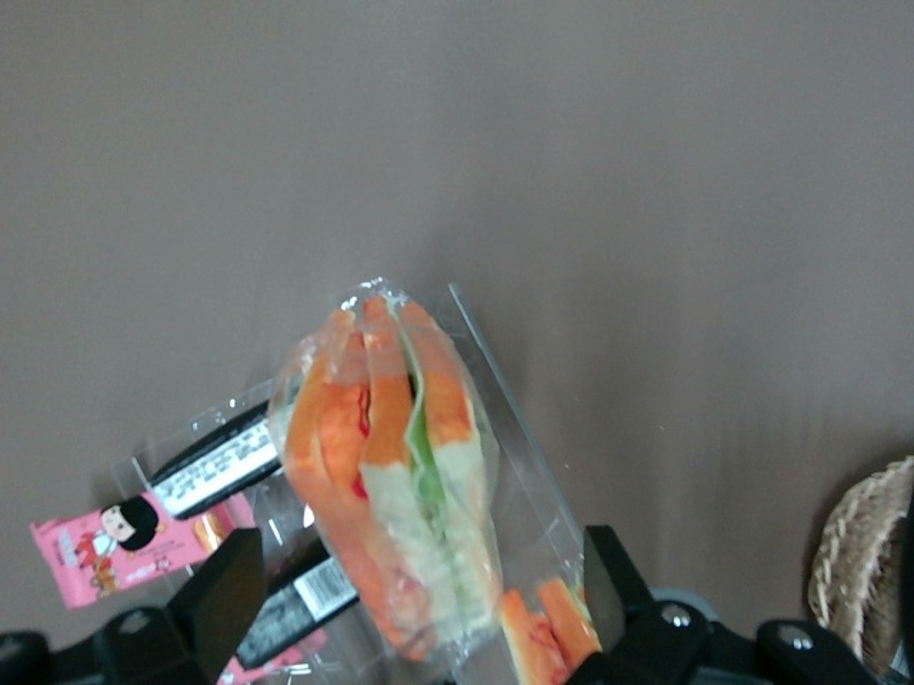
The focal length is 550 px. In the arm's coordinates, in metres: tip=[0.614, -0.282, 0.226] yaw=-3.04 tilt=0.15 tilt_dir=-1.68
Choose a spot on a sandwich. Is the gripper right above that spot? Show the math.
Sandwich: pixel (392, 484)
Spot straight below the gripper: (429, 525)
Offset right in the picture ~ -0.009 m
Offset up in the picture ~ 0.016 m
Picture right, in the arm's axes = (cos(yaw), sin(yaw)) = (cos(-3.04), sin(-3.04)) = (-0.995, -0.101)
Picture up, in the arm's axes = (-sin(yaw), cos(yaw)) = (0.101, -0.995)
Move = offset right * picture right + offset up * picture up = -0.009 * (-0.995, -0.101) + 0.016 * (0.101, -0.995) = (0.011, -0.015) m
Target = tip + move = (0.614, -0.282) + (0.011, -0.015) = (0.625, -0.297) m
Distance to move = sqrt(0.011**2 + (-0.015)**2) = 0.019 m
Lined up (within 0.02 m)? 0.019 < 0.02, so yes
